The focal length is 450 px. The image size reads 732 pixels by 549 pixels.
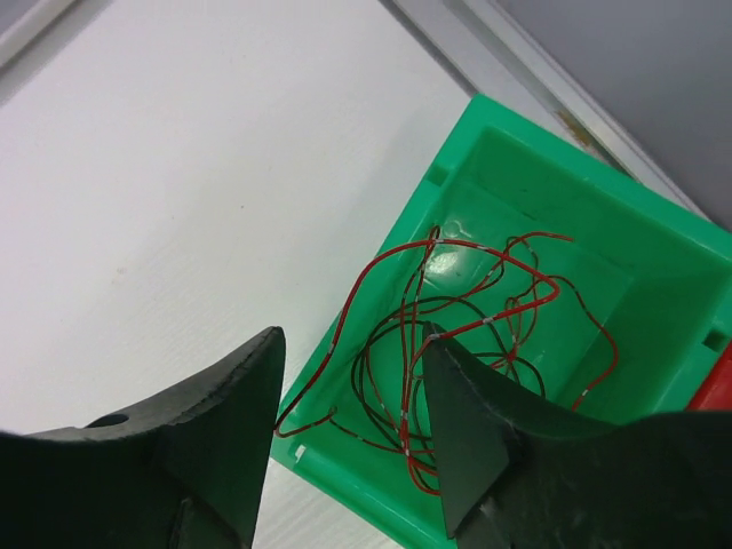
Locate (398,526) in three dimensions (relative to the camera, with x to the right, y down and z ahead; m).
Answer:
(0.013, 0.110, 0.197)

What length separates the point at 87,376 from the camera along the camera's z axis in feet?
0.858

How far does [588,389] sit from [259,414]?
165 millimetres

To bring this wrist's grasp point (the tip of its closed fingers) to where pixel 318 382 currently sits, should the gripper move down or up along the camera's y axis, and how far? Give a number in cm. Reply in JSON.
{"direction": "down", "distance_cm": 2.3}

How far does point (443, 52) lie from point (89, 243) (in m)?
0.240

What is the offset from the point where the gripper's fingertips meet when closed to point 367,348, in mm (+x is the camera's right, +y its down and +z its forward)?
(5, 18, 87)

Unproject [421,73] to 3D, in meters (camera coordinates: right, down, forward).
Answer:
(0.030, -0.114, 0.251)

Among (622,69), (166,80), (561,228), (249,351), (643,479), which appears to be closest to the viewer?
(643,479)

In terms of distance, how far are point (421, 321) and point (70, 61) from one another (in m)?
0.265

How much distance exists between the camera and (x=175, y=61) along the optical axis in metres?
0.267

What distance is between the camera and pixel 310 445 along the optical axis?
202 mm

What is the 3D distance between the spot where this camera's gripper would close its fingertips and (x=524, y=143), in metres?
0.095

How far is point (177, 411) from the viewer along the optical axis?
0.080 metres

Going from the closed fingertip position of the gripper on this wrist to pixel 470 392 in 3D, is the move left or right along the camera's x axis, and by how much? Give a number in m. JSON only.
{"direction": "right", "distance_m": 0.025}

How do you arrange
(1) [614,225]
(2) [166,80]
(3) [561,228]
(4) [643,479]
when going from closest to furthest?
(4) [643,479] → (1) [614,225] → (3) [561,228] → (2) [166,80]

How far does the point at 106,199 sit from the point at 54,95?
7.6 centimetres

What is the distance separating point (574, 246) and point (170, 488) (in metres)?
0.220

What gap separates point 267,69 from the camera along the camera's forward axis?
0.855 feet

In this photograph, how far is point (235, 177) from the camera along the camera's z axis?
0.259 meters

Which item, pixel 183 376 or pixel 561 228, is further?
pixel 183 376

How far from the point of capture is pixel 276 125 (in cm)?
25.8

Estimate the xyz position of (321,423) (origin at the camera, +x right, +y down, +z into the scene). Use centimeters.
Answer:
(-2.3, 7.3, 22.4)

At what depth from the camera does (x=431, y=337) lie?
12.8 centimetres

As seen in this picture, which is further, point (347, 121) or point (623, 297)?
point (347, 121)

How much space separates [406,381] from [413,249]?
0.084 metres

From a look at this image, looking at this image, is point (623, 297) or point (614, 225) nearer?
point (614, 225)

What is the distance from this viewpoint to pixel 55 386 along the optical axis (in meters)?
0.263
